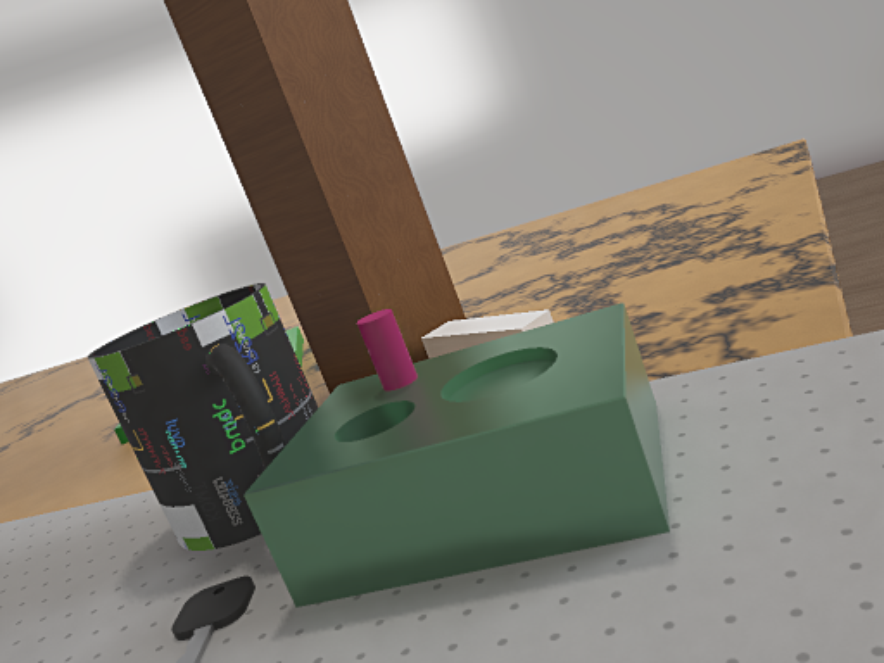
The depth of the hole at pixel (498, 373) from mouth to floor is 0.2 in.
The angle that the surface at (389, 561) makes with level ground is 90°.
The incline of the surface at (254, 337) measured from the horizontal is 90°.
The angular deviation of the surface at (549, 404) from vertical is 90°.
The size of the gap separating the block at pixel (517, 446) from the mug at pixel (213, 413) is 0.3 in.
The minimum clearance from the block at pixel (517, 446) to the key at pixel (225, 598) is 0.8 in.
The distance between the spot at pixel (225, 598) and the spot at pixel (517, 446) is 4.7 in.
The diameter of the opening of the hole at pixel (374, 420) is 1.1 in.
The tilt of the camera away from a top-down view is 77°.
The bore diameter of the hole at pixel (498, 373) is 1.6 in.
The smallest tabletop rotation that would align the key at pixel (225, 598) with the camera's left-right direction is 89°.
